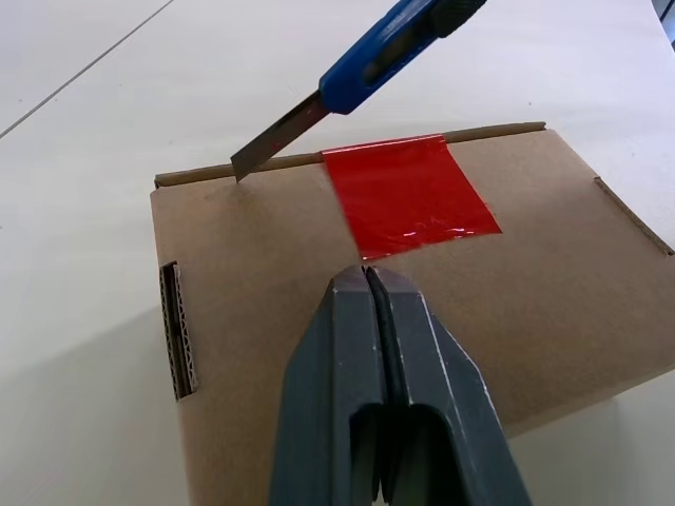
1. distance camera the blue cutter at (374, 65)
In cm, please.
Approx. 11.1 centimeters
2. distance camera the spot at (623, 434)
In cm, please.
Approx. 14.9 centimeters
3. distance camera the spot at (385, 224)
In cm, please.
Approx. 12.8 centimeters
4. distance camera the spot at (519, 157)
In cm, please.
Approx. 15.5 centimeters
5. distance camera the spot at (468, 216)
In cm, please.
Approx. 13.4 centimeters
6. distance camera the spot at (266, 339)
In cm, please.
Approx. 9.9 centimeters
